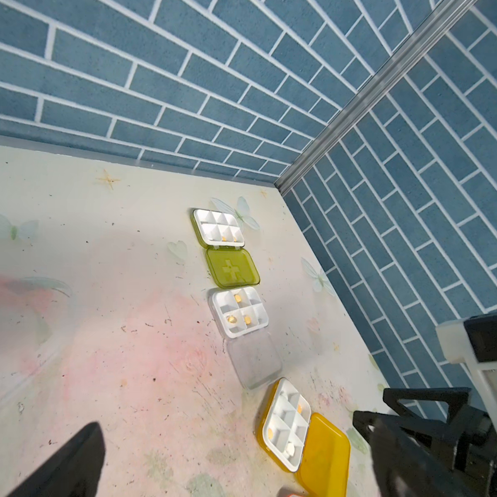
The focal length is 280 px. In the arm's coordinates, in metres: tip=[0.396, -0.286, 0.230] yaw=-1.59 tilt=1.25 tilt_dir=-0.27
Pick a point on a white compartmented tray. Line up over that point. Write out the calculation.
White compartmented tray: at (217, 225)
Going straight down, the gripper lands at: (76, 478)
Gap right in the image ≈ 0.104 m
Gap up in the image ≈ 0.332 m
Image right, in the arm's axes = (cos(yaw), sin(yaw)) = (cos(-1.59), sin(-1.59)) = (-0.019, -1.000)
Image up, in the arm's axes = (-sin(yaw), cos(yaw)) = (1.000, -0.019)
Move = gap right · image right + gap up · image up = 0.104 · (-0.019, -1.000) + 0.332 · (1.000, -0.019) = (0.330, -0.110) m
New position = tip + move = (0.396, -0.286) + (0.330, -0.110) = (0.726, -0.396) m
Distance to move = √(0.330² + (-0.110)²) = 0.348 m
Lined up to begin with (within 0.02 m)? 0.348 ≥ 0.02, so no
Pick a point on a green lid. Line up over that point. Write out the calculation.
Green lid: at (230, 263)
Going straight down, the gripper lands at: (76, 478)
Gap right in the image ≈ 0.143 m
Gap up in the image ≈ 0.281 m
Image right, in the arm's axes = (cos(yaw), sin(yaw)) = (cos(-1.59), sin(-1.59)) = (-0.019, -1.000)
Image up, in the arm's axes = (-sin(yaw), cos(yaw)) = (1.000, -0.019)
Move = gap right · image right + gap up · image up = 0.143 · (-0.019, -1.000) + 0.281 · (1.000, -0.019) = (0.278, -0.148) m
New position = tip + move = (0.396, -0.286) + (0.278, -0.148) = (0.674, -0.434) m
Distance to move = √(0.278² + (-0.148)²) = 0.315 m
Lined up to begin with (within 0.02 m)? 0.315 ≥ 0.02, so no
